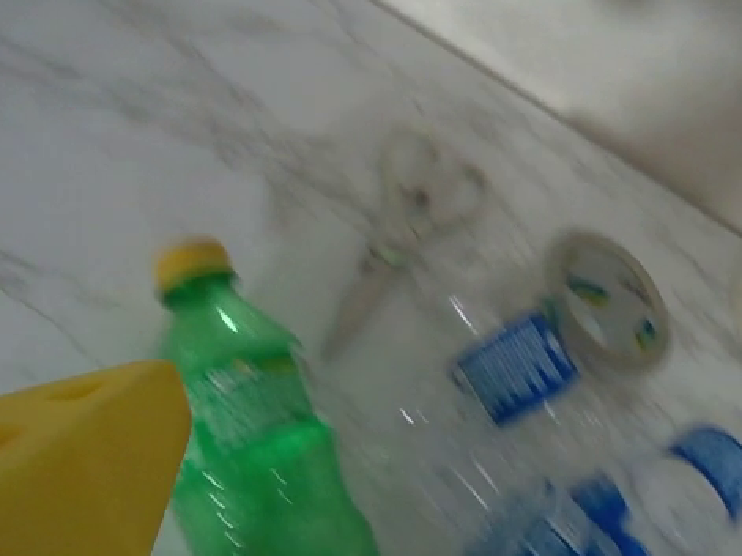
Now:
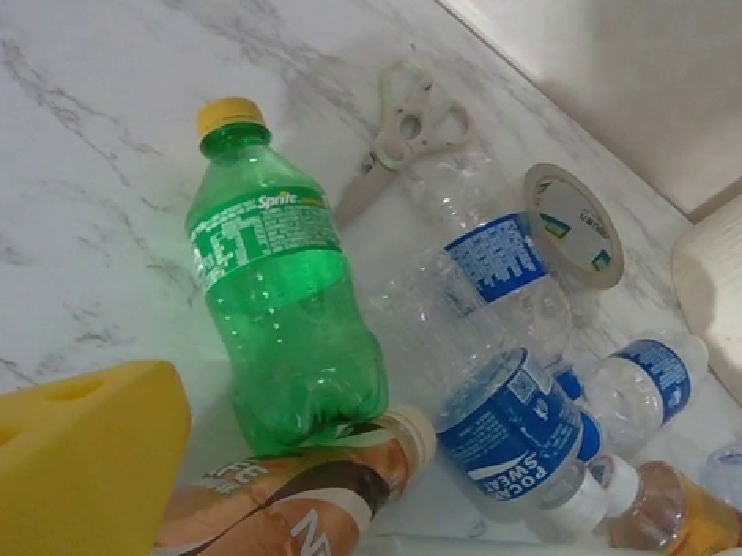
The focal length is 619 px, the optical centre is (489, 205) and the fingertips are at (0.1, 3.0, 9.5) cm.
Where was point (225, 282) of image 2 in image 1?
[184, 488]
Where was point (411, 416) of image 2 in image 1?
out of view
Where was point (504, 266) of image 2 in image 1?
[526, 383]
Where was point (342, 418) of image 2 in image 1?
out of view
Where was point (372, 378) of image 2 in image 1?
out of view
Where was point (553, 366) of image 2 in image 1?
[592, 488]
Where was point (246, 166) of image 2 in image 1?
[205, 331]
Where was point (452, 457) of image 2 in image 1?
out of view
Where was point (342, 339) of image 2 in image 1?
[324, 533]
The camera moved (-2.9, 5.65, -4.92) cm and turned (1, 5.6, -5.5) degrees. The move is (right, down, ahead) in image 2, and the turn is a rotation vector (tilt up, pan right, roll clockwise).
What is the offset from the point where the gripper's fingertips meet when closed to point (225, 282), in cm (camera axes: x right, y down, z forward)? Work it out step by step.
Match in image 1: (184, 488)
Lens distortion: small
Without the rotation = (184, 488) rotated by (-1, -5.6, 5.5) degrees = (73, 482)
Shift in y = 482 - 282 = 200 px
Pixels from centre = 482 - 205 = 277 px
Depth = (focal length * move down - pixels from centre * move ahead) / shift = (619 * 5.65 - 277 * (-4.92)) / 200 = (3497.35 - (-1362.84)) / 200 = 4860.19 / 200 = 24.3 cm
Right of the camera = (x - centre x) * depth / focal length = (225 - 489) * 24.3 / 619 = -10.4 cm
Down from the camera = (y - centre y) * depth / focal length = (282 - 205) * 24.3 / 619 = 3.0 cm
Offset = (right, down, depth) - fingertips = (-10.4, 3.0, 24.3) - (0.1, 3.0, 9.5) = (-10.5, 0.0, 14.8) cm
Is that point where the fingertips would close? no
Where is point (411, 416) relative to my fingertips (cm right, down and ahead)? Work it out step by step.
Match in image 1: out of view, so can't triangulate
Depth ≈ 28.2 cm
Right of the camera = (x - centre x) * depth / focal length = (411 - 489) * 28.2 / 619 = -3.6 cm
Down from the camera = (y - centre y) * depth / focal length = (416 - 205) * 28.2 / 619 = 9.6 cm
Offset = (right, down, depth) - fingertips = (-3.6, 9.6, 28.2) - (0.1, 3.0, 9.5) = (-3.7, 6.6, 18.7) cm
Is that point where the fingertips would close? no
